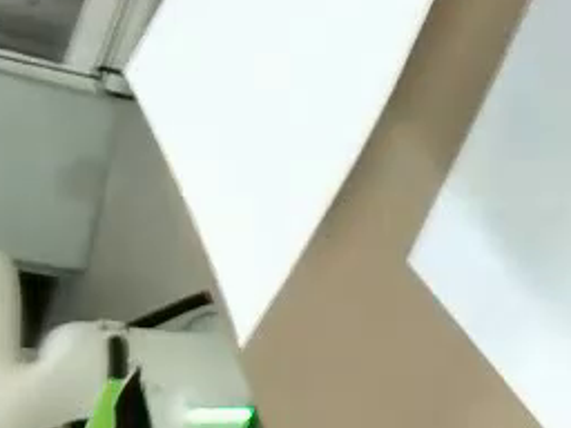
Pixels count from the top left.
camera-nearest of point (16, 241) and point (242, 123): point (242, 123)
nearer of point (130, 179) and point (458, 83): point (458, 83)
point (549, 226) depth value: 412 millimetres
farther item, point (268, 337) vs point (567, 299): point (268, 337)
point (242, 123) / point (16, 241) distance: 5078 millimetres
